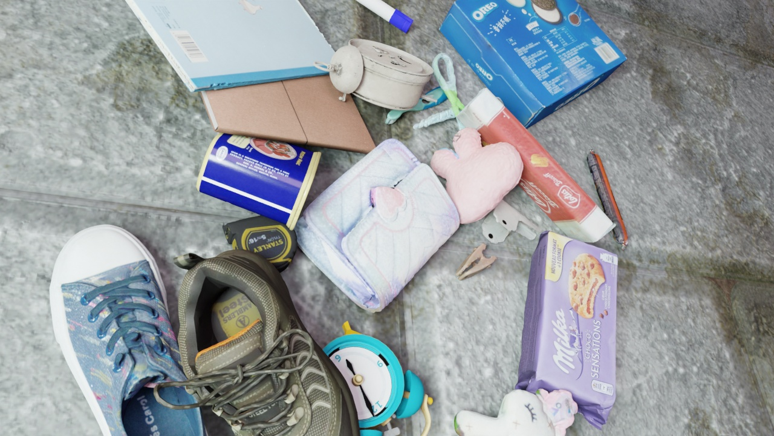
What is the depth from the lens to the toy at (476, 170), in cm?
64.3
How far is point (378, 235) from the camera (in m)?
0.54
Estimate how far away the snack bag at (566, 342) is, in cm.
61.4
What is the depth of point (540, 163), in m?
0.66
